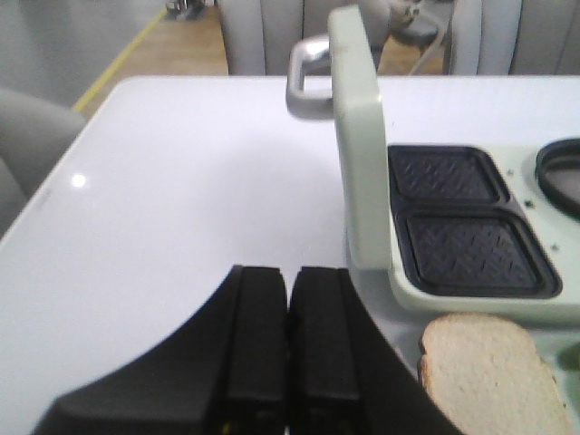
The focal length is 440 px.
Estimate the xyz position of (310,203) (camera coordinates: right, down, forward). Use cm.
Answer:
(2.6, 0.8, 58.2)

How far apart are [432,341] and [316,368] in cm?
33.6

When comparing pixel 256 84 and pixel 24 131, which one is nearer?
pixel 24 131

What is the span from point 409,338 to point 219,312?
373 mm

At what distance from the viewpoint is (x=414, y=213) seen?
47.7 cm

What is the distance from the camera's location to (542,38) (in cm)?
125.5

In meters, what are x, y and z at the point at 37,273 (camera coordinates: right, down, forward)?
(-0.278, 0.083, 0.492)

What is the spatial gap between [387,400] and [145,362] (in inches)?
1.55

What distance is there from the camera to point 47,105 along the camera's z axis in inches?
28.50

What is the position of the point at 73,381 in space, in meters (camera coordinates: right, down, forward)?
(-0.191, 0.162, 0.395)

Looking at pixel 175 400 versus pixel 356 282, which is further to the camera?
pixel 356 282

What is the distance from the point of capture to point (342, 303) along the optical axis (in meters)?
0.098

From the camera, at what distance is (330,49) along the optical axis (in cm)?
37.1

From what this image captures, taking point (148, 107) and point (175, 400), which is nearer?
point (175, 400)

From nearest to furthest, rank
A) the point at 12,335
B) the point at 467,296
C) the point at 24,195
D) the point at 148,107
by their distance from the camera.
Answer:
the point at 467,296 < the point at 12,335 < the point at 24,195 < the point at 148,107

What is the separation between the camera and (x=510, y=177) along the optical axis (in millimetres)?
521

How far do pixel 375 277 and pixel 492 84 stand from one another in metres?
0.554

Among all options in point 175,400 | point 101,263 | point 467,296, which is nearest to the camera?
point 175,400

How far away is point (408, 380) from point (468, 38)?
4.239ft

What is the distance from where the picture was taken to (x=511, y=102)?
0.790m

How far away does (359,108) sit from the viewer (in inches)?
11.25

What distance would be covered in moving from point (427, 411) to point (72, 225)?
0.565 meters

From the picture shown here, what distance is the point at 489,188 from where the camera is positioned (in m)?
0.509
